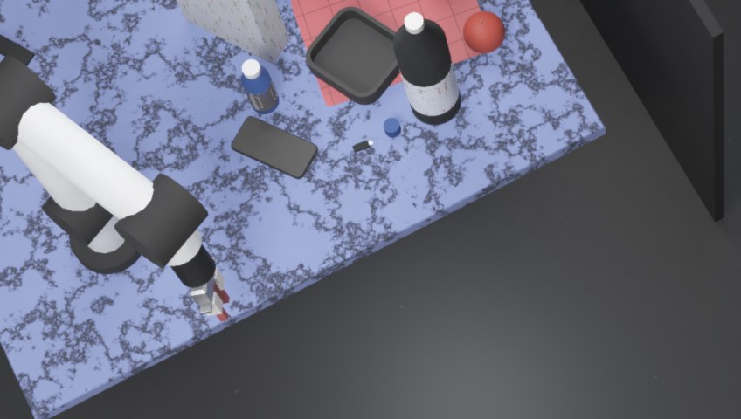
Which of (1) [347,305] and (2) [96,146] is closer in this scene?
(2) [96,146]

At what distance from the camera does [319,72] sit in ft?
13.288

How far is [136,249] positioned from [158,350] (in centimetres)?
36.3

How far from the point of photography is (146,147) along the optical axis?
4.081 meters

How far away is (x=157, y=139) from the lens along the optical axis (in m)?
4.085

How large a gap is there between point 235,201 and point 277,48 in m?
0.283

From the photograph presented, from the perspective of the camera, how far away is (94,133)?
4.106 metres

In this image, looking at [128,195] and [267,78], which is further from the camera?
[267,78]

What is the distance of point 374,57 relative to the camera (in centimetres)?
408.1

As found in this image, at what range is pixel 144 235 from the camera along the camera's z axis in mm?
3541

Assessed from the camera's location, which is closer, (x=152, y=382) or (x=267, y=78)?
(x=267, y=78)

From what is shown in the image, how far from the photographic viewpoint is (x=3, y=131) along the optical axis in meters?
3.531

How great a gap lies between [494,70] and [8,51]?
2.847 ft

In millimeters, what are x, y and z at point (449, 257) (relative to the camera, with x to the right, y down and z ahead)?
(156, 96, 4643)

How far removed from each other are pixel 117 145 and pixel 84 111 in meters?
0.093

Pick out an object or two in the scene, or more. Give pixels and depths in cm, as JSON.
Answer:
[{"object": "bottle", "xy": [259, 87], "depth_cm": 398.2}]

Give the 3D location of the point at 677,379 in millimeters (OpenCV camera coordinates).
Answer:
(586, 324, 4485)

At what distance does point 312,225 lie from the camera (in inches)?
156.80
